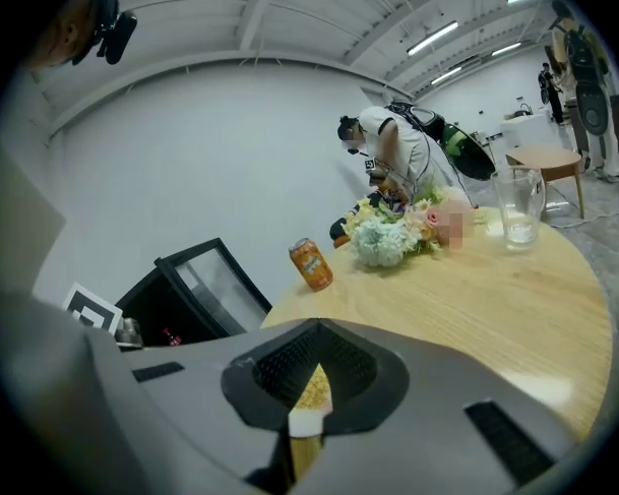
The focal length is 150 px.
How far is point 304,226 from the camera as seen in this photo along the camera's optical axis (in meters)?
1.19

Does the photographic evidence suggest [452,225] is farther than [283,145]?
No

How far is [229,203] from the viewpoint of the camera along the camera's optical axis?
36.91 inches

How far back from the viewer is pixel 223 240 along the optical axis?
0.91 m

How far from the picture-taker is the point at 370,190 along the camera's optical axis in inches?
63.38

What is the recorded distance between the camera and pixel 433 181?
0.20 m

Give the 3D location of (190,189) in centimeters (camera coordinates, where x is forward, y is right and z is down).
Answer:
(81.8, -76.5, -36.4)

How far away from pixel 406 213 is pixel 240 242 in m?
0.94

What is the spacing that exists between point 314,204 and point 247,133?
31.64 inches

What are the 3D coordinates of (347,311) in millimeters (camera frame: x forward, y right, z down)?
(234, 60, 104)

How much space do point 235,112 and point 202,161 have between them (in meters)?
0.55

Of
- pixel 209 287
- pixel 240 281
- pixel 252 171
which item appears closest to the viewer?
pixel 209 287

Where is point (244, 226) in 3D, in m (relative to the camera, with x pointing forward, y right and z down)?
(0.978, -0.433, -0.140)

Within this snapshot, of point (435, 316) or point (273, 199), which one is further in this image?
point (273, 199)

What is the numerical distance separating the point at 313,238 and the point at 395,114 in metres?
1.02

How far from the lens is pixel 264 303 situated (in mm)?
855

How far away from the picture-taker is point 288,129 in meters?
1.19

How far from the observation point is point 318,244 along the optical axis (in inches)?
48.66

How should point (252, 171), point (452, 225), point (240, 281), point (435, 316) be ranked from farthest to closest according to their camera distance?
1. point (252, 171)
2. point (240, 281)
3. point (452, 225)
4. point (435, 316)

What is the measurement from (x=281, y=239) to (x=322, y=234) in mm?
362

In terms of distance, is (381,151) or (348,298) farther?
(381,151)

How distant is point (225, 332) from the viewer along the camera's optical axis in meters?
0.52

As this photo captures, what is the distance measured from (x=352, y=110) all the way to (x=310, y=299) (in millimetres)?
2565
